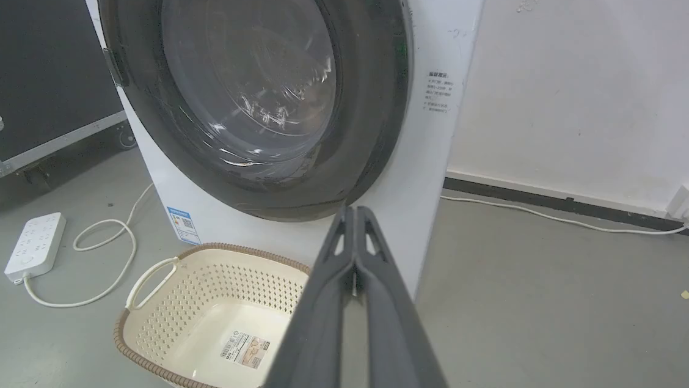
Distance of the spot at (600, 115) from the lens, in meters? Approx. 0.746 m
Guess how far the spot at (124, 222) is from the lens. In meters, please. Approx. 0.883 m
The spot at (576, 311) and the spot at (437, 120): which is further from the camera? The spot at (576, 311)
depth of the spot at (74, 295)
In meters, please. Approx. 0.667 m
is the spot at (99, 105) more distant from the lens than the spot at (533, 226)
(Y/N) Y
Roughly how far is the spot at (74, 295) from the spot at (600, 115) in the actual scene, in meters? Approx. 1.365 m
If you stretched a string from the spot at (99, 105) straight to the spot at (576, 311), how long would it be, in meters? Approx. 1.594 m
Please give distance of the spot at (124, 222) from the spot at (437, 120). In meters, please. Approx. 0.947 m
